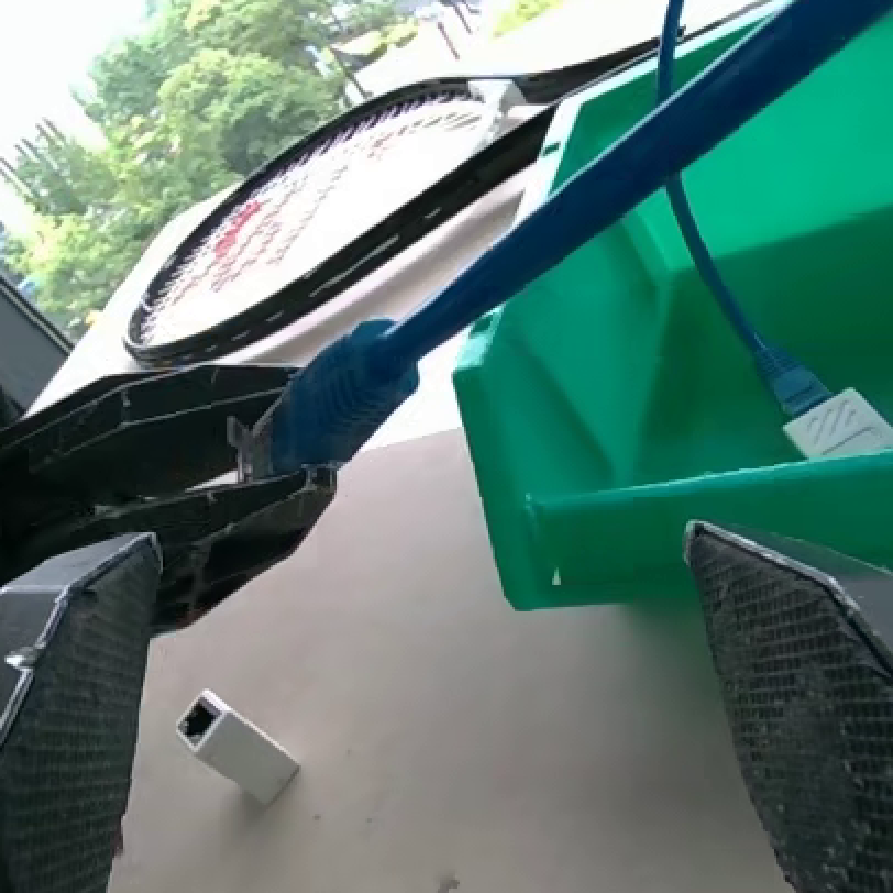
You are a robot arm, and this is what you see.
> If the white coupler seen at (236, 742) rolls and bumps the pale block seen at (845, 425), does the pale block seen at (845, 425) get pushed right or left as the camera sees it?
A: right
B: left
A
> If motion from the pale block seen at (845, 425)'s position to the white coupler seen at (236, 742)'s position continued one more equal step, would it end up to the left or right of the white coupler seen at (236, 742)?
A: left
B: right
A
